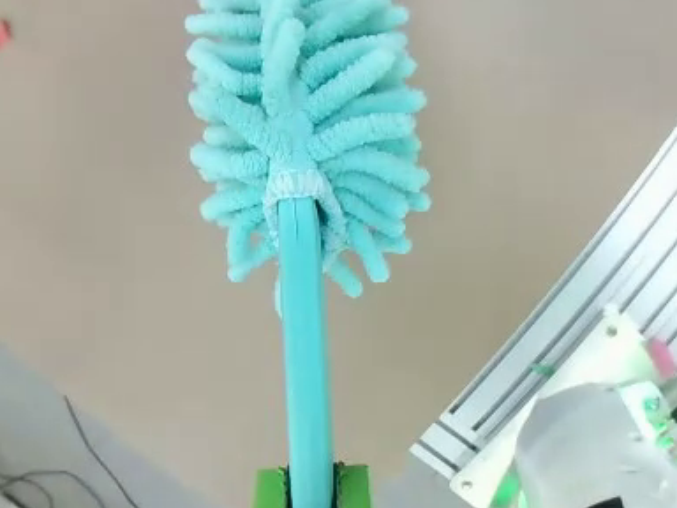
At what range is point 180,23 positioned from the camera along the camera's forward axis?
423 mm

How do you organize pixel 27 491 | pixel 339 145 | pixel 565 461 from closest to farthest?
pixel 339 145, pixel 565 461, pixel 27 491

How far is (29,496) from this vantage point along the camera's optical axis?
66.54 inches

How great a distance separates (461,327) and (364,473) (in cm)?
31.5

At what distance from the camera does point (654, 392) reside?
21.53 inches

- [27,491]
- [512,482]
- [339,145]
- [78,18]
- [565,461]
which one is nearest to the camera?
[339,145]

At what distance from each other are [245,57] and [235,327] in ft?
1.099

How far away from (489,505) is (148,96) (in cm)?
49.8

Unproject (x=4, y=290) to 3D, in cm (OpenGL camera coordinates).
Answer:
(-28.6, -2.6, -49.9)

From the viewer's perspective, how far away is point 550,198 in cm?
41.0

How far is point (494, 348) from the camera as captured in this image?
439mm

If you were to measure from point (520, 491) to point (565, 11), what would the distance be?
0.443 m

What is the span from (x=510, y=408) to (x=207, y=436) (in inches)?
11.33

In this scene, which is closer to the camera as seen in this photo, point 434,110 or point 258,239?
point 258,239

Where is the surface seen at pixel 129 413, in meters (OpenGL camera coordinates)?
(-0.174, -0.132, -0.505)

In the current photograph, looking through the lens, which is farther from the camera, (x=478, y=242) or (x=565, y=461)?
(x=565, y=461)

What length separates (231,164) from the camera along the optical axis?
0.153 metres

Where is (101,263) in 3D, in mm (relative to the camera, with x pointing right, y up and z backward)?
(-184, -5, -476)

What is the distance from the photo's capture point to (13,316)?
0.504 meters

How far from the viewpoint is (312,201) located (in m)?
0.148

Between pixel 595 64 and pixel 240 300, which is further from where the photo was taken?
pixel 240 300

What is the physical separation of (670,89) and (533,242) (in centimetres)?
14.3

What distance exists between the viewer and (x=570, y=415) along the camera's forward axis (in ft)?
1.786
